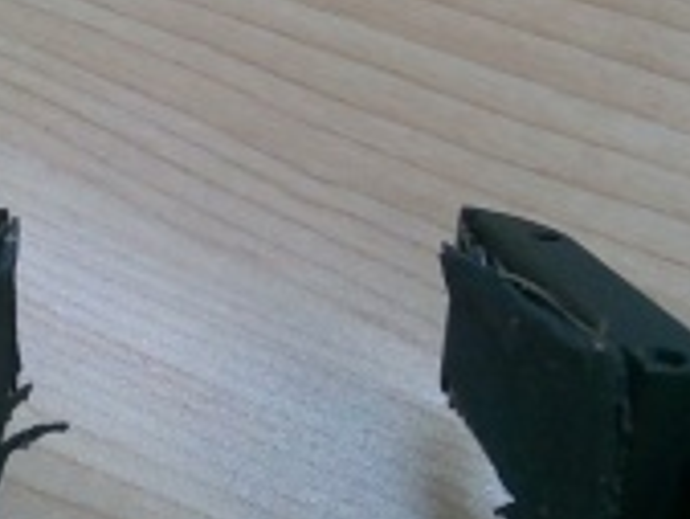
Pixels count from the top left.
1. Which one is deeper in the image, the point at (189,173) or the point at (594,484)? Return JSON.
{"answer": "point at (189,173)"}
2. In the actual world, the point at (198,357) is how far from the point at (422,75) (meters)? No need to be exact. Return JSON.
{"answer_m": 0.07}
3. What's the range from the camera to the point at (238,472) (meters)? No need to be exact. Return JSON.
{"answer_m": 0.13}
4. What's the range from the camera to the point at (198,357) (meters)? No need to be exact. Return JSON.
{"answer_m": 0.14}
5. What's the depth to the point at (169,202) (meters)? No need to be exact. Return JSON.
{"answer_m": 0.15}
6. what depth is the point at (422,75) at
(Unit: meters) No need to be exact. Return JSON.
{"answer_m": 0.16}
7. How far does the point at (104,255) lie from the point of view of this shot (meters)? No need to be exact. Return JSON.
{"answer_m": 0.14}
